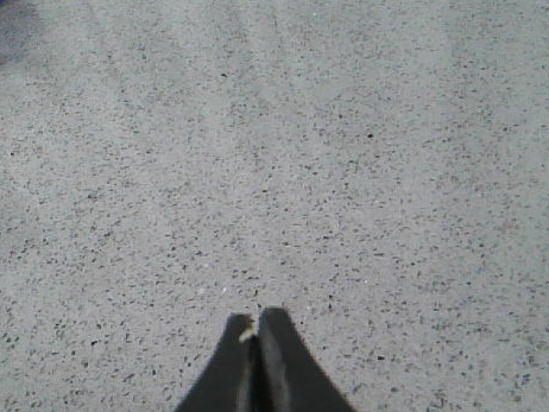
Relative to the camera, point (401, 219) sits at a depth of 11.8 inches.
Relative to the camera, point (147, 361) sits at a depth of 10.3 inches.
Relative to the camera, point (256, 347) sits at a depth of 3.8 inches.
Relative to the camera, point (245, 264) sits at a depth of 11.5 inches.
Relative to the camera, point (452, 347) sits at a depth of 9.7 inches.
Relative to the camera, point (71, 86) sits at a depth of 17.1 inches.
